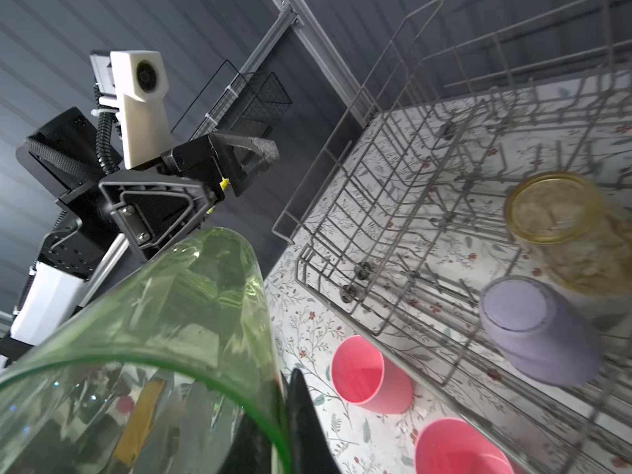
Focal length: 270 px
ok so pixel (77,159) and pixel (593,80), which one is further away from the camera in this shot pixel (593,80)
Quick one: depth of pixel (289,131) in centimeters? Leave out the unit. 80.2
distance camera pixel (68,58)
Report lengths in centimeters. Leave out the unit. 48.9
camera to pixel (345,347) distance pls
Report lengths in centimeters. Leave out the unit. 39.5
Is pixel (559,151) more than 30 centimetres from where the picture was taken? yes
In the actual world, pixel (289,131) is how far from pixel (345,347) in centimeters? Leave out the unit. 62.2
